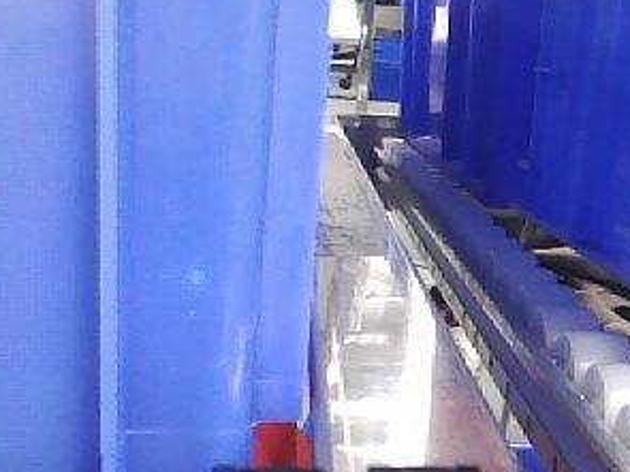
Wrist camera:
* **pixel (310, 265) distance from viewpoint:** 9.1 inches
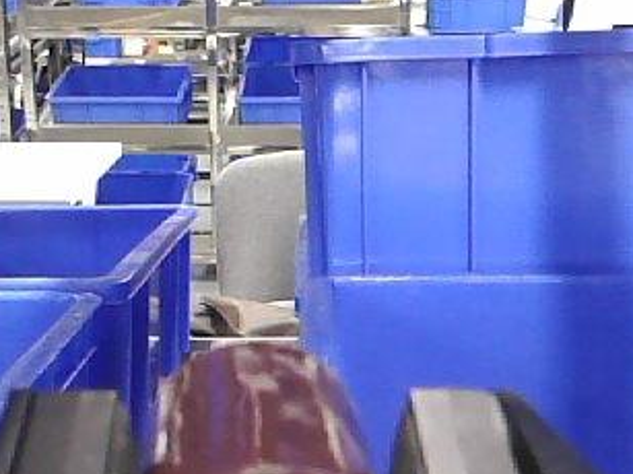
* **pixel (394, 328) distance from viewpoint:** 23.4 inches
